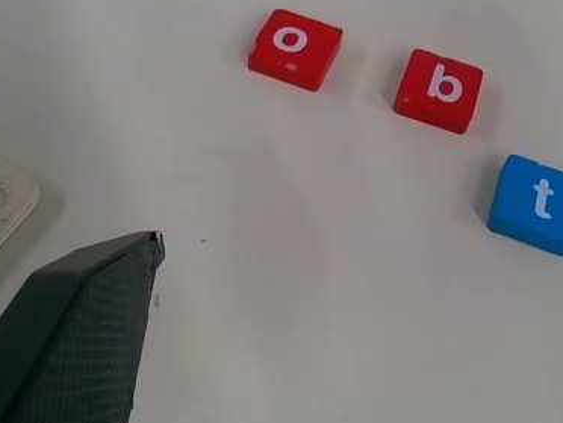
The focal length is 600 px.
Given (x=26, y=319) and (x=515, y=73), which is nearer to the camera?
(x=26, y=319)

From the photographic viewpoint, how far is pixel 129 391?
9.2cm

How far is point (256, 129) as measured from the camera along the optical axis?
0.229 metres

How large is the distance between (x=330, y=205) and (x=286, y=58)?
6.6 cm

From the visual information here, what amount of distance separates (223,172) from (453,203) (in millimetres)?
85

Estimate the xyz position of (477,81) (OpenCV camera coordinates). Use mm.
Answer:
(79, -53, 234)

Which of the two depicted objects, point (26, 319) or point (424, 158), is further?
point (424, 158)

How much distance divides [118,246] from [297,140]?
0.140m

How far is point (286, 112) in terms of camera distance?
0.772 ft

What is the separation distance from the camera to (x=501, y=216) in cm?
20.7

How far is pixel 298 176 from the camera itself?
0.721ft

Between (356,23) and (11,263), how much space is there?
0.165 m

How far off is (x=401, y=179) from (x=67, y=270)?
16.1 centimetres

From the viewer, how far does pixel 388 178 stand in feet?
0.728

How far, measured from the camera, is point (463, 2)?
26.4 centimetres

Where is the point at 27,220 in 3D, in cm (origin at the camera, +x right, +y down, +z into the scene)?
(-8.4, 0.3, 20.8)

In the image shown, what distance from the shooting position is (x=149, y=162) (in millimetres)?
219

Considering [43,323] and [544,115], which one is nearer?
[43,323]

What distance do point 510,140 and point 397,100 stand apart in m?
0.048

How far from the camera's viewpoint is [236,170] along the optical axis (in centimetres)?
22.0

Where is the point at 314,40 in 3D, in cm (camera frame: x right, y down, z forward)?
(1.4, -7.1, 24.5)
